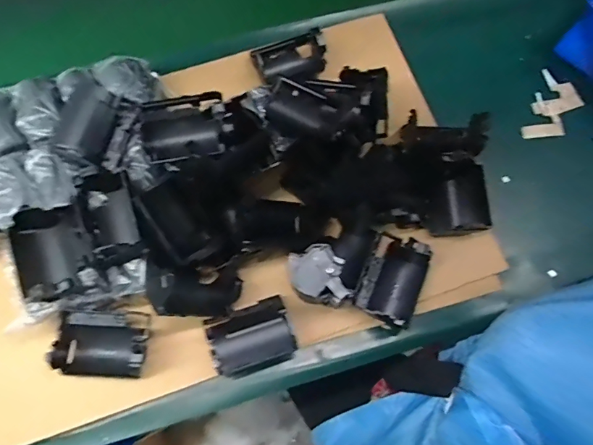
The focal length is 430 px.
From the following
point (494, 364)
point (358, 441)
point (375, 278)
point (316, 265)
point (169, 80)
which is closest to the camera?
point (494, 364)

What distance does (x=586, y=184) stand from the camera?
1.465 ft

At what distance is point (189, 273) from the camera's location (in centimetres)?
37.2

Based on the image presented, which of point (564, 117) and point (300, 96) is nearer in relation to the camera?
point (300, 96)

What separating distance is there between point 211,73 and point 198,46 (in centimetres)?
19.8

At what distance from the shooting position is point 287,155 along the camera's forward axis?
0.39 m

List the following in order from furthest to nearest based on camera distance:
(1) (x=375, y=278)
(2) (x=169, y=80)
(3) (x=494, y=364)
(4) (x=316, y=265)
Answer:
(2) (x=169, y=80) → (1) (x=375, y=278) → (4) (x=316, y=265) → (3) (x=494, y=364)

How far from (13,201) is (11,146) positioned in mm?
54

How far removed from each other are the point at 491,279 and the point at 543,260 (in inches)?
2.33

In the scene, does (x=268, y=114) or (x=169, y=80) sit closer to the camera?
(x=268, y=114)

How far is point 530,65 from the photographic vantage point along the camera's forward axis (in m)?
0.49

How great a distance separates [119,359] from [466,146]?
0.35 metres

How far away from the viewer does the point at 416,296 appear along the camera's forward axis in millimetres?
392

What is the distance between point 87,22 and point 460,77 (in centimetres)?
47.9

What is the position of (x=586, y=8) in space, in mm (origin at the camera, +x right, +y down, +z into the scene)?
(273, -202, 419)

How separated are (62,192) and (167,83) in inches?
5.86

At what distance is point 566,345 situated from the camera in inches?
9.41

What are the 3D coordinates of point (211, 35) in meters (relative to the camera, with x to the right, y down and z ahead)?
(-0.118, -0.258, 0.592)

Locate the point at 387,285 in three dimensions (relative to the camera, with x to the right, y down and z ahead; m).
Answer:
(0.081, 0.056, 0.389)

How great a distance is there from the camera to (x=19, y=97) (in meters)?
0.38

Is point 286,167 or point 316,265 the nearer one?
point 316,265

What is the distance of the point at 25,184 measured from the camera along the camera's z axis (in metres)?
0.36

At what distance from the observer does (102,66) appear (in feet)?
1.33
